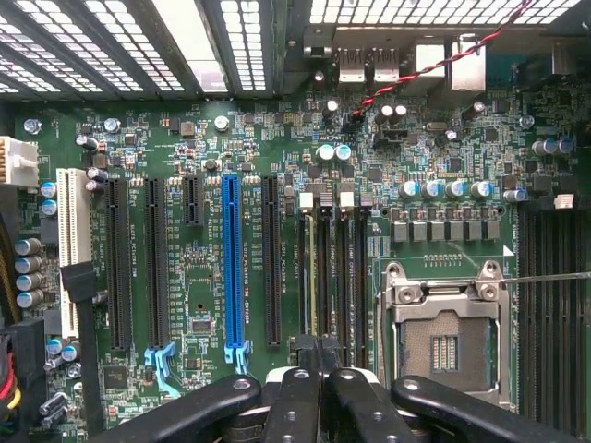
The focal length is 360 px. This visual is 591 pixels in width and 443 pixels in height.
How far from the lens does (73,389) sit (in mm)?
197

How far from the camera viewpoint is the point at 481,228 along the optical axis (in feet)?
0.650

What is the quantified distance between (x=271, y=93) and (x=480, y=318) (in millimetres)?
169

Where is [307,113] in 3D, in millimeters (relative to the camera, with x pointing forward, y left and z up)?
(198, -7, 61)

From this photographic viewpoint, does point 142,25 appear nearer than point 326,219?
Yes

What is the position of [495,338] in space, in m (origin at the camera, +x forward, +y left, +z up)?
(0.204, -0.114, -0.064)

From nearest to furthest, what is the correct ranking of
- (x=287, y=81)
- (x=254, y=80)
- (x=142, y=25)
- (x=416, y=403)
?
1. (x=416, y=403)
2. (x=142, y=25)
3. (x=254, y=80)
4. (x=287, y=81)

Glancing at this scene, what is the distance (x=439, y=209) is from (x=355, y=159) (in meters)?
0.055

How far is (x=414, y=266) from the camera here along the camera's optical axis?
20.3 cm

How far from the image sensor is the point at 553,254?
0.671ft

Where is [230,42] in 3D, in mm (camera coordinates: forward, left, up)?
(135, 24, 69)

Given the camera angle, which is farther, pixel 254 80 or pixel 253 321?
pixel 253 321

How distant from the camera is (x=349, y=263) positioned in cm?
19.9

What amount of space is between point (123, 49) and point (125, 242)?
3.83 inches

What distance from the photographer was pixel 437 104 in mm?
196

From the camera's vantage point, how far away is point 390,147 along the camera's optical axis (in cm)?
20.1

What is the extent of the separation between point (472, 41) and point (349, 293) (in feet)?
0.456

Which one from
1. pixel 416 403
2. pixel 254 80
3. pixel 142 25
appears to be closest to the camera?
pixel 416 403

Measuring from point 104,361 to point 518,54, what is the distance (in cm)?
27.6

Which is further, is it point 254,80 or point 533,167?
point 533,167

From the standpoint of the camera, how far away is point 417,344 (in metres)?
0.201

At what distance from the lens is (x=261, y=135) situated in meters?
0.198

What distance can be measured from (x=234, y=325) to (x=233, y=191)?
7.0 cm
